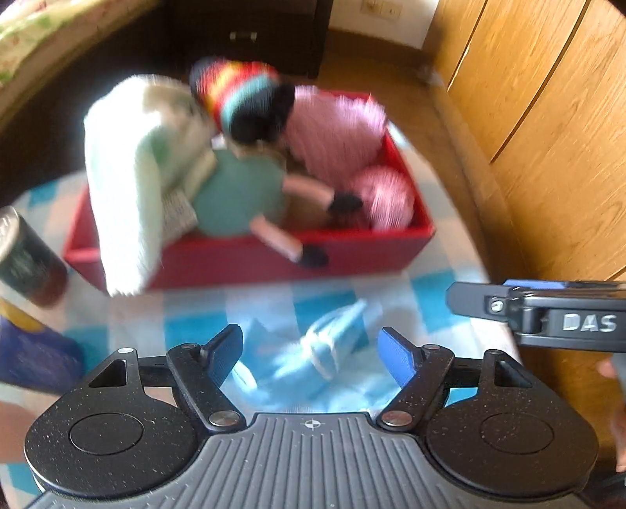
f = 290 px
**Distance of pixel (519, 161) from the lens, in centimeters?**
49.8

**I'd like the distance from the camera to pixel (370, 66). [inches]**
39.9

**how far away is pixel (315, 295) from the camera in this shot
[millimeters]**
245

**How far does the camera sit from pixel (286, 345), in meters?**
0.223

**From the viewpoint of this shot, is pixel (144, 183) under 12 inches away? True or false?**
true

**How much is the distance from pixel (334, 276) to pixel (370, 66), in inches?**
45.9

